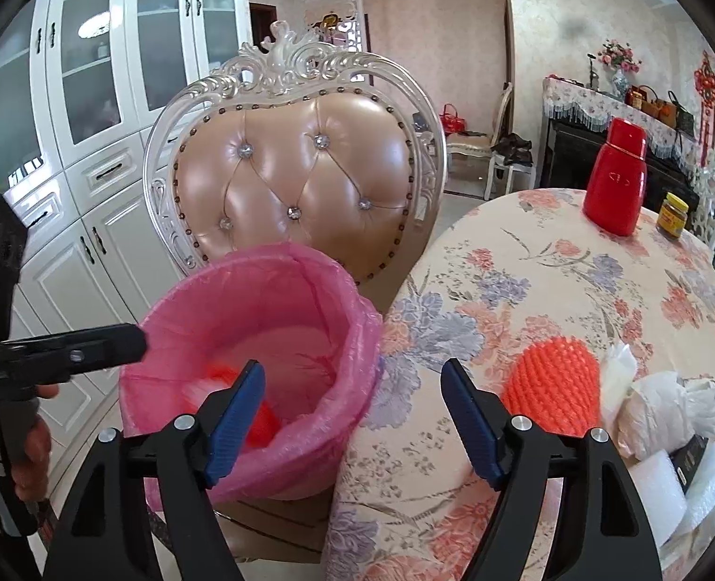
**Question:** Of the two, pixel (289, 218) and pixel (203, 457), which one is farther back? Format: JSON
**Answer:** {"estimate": "pixel (289, 218)"}

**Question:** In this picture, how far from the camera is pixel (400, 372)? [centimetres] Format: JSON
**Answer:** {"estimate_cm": 24.0}

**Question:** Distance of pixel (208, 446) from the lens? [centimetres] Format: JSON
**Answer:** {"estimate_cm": 6.4}

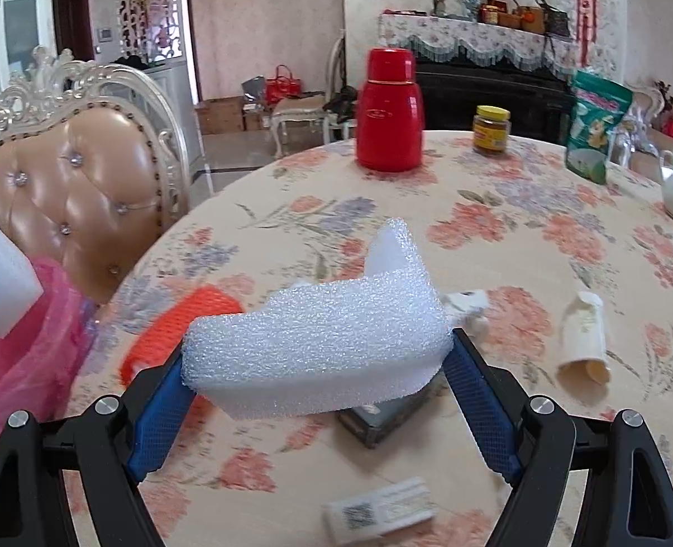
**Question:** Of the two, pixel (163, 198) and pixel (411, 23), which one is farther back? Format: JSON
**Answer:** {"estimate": "pixel (411, 23)"}

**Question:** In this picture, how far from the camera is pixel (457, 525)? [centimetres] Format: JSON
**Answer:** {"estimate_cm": 18.0}

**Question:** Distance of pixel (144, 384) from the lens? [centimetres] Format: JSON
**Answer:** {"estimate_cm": 8.1}

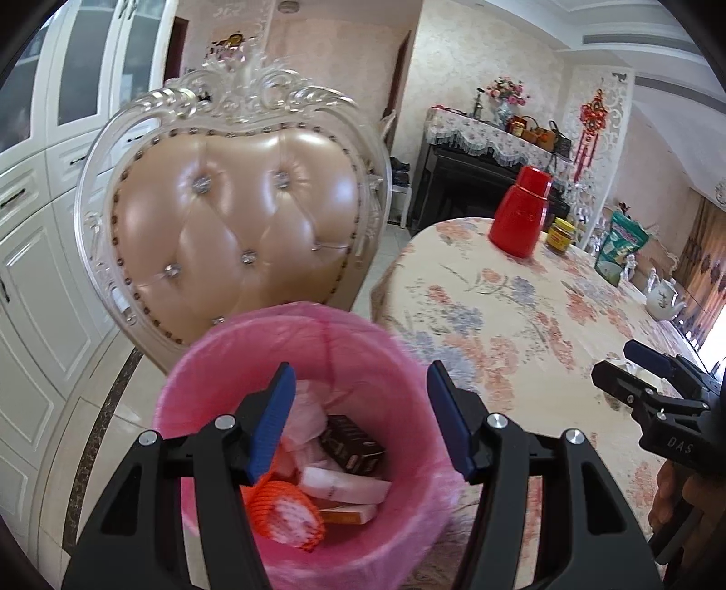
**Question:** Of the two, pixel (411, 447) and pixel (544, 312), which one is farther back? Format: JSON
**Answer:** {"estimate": "pixel (544, 312)"}

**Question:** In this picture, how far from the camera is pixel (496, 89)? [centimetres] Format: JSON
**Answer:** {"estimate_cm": 184.7}

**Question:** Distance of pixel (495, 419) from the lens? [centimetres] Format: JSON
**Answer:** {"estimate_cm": 7.6}

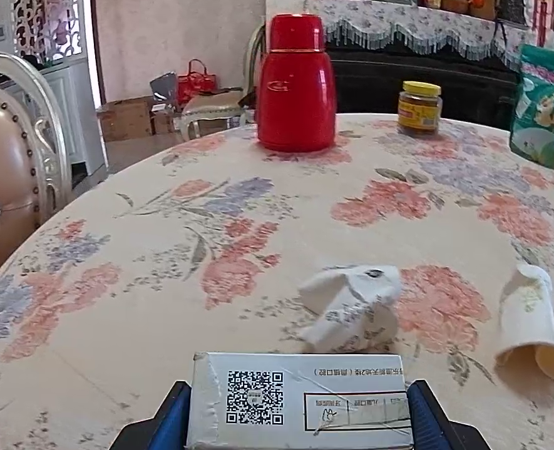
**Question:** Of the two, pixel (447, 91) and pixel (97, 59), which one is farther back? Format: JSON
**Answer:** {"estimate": "pixel (97, 59)"}

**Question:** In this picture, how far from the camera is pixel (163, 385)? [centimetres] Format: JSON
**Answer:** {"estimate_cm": 23.4}

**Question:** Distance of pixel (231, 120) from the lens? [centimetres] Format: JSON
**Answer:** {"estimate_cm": 290.1}

